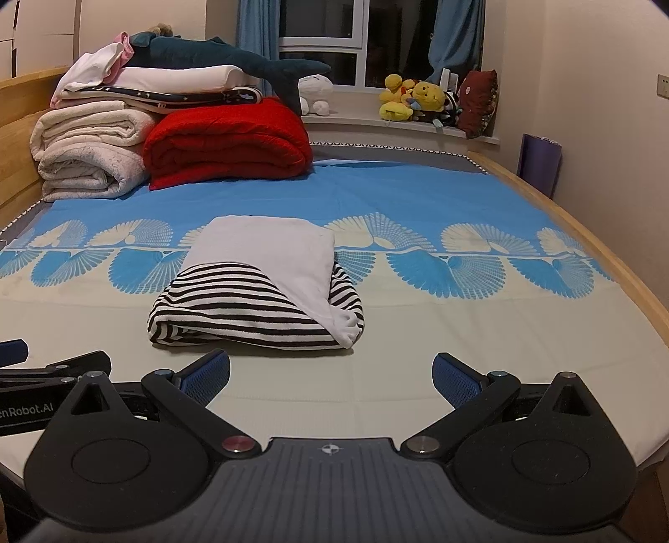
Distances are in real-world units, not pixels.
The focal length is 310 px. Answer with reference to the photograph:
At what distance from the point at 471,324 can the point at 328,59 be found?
211.2 centimetres

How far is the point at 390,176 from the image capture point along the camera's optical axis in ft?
3.355

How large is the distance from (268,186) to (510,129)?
121.8cm

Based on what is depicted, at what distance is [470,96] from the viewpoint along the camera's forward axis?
48.84 inches

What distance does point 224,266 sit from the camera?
45.3cm

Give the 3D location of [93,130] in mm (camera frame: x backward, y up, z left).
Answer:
(-774, 559, 872)

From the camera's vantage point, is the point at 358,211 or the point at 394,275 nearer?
the point at 394,275

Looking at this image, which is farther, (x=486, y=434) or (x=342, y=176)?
(x=342, y=176)

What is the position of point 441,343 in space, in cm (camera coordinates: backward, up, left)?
(-43.3, -8.7, -16.0)

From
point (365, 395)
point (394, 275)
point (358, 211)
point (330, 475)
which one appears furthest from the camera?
point (358, 211)

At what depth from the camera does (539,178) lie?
1.131 meters

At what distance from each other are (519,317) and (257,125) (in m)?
0.865

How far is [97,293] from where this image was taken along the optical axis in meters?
0.490

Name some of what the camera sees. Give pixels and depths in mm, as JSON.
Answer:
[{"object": "folded garment", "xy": [255, 293], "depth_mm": 420}]

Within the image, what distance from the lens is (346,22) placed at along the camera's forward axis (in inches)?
62.67

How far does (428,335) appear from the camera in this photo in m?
0.447

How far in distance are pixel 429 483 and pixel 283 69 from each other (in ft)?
3.867

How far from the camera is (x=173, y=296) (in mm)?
405
